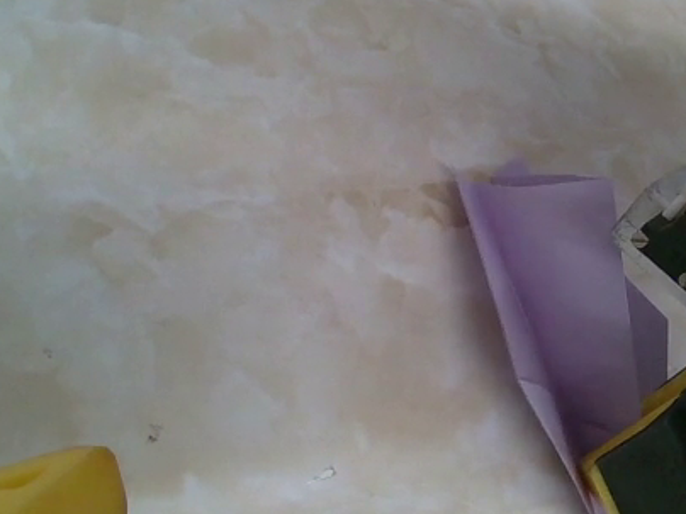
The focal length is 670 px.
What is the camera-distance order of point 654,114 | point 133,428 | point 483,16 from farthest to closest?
point 654,114 > point 483,16 > point 133,428

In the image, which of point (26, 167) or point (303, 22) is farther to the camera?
point (303, 22)

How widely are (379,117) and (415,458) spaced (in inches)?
5.39

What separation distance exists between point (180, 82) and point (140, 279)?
0.08 m

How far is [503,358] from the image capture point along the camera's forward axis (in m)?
0.27

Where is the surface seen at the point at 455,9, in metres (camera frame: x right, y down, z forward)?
(0.055, -0.121, 0.319)

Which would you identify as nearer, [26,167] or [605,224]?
[26,167]

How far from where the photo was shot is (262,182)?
0.25 meters

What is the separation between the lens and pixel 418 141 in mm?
284

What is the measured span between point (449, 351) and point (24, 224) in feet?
0.50

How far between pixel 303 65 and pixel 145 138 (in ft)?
0.24

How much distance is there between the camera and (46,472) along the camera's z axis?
3.43 inches

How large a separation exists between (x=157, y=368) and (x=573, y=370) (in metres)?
0.16

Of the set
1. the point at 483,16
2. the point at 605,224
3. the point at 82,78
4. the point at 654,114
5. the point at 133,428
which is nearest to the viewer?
the point at 133,428

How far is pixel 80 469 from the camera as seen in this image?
8.8 centimetres

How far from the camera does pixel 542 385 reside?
0.26 meters

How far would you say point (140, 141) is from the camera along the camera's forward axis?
234 millimetres

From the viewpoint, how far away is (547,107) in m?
0.33

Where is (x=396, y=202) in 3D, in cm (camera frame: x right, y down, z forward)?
(2.2, -2.2, 27.0)

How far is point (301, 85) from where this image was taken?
0.27 m

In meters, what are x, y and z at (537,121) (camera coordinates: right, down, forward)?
(0.096, -0.067, 0.319)

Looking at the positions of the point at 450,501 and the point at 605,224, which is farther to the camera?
the point at 605,224
